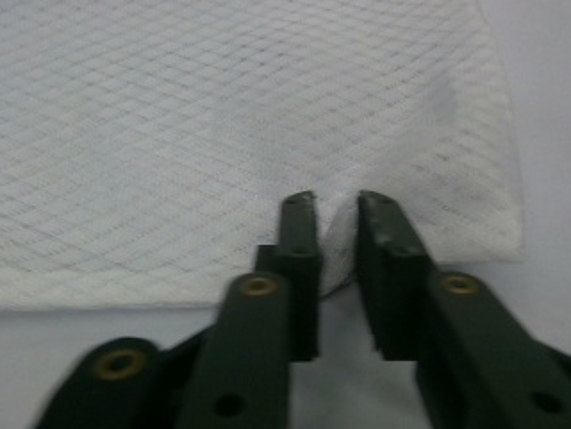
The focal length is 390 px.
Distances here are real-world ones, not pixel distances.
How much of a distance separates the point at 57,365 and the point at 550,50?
7.58 inches

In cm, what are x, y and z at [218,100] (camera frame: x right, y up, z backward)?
(-2.3, 4.0, -14.0)

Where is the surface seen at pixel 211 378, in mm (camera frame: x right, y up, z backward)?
(-10, -22, -54)

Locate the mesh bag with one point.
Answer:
[157, 134]

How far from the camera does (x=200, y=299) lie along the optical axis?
9.9cm

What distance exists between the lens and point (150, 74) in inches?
5.90

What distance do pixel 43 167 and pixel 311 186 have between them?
0.290 feet

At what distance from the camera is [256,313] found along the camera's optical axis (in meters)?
0.07

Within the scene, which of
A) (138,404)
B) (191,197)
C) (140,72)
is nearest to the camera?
(138,404)

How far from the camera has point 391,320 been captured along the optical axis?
0.07 m

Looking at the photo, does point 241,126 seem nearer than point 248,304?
No

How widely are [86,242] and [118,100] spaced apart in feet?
0.19

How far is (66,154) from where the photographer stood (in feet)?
0.44

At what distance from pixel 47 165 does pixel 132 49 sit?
56 millimetres

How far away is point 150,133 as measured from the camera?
0.446 ft

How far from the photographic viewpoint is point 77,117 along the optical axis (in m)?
0.14

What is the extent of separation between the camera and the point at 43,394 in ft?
0.34

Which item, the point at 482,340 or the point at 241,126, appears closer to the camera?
the point at 482,340
